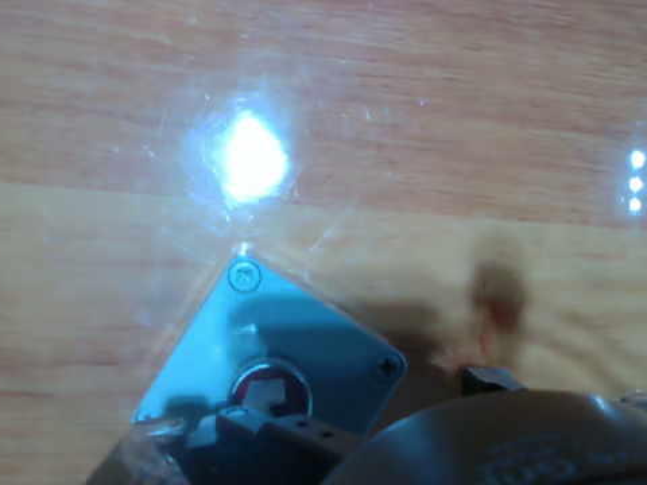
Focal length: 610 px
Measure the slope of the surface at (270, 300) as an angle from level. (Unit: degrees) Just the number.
2
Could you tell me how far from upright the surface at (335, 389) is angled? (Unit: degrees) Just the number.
65
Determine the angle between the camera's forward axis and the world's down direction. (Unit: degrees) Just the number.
7
